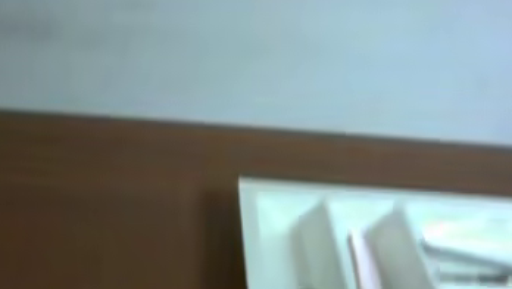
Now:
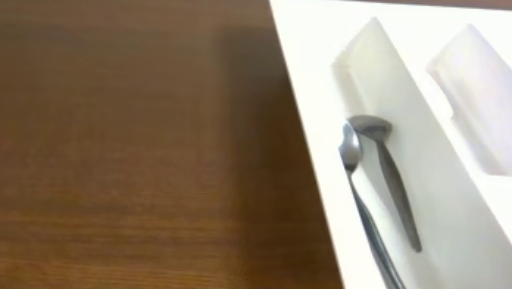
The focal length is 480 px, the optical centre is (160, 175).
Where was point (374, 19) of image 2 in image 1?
[321, 200]
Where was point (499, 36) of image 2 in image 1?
[424, 216]
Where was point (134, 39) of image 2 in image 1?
[129, 204]
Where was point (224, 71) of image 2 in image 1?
[201, 241]
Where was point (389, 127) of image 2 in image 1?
out of view
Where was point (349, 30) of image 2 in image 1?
[302, 210]
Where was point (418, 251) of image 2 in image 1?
out of view
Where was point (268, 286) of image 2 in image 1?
out of view
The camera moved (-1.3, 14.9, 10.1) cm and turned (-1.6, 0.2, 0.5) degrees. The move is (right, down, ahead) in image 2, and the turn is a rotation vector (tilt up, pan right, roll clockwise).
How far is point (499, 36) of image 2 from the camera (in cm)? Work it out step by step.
Match in image 1: (424, 216)
Lens distortion: small
With the camera's turn undone = (424, 216) rotated by (1.6, -0.2, -0.5) degrees = (422, 200)
Disparity in y = 200 − 36 = 164 px
Pixels from centre = 200 − 175 = 25 px
Depth = (focal length × move down − pixels from centre × move ahead) ÷ disparity = (480 × 14.9 − 25 × 10.1) ÷ 164 = (7152 − 252.5) ÷ 164 = 6899.5 ÷ 164 = 42.1 cm
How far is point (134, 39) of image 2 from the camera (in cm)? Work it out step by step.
Match in image 1: (129, 204)
Lens distortion: small
With the camera's turn undone = (129, 204) rotated by (1.6, -0.2, -0.5) degrees = (128, 191)
Disparity in y = 191 − 39 = 152 px
Pixels from centre = 191 − 175 = 16 px
Depth = (focal length × move down − pixels from centre × move ahead) ÷ disparity = (480 × 14.9 − 16 × 10.1) ÷ 152 = (7152 − 161.6) ÷ 152 = 6990.4 ÷ 152 = 46.0 cm
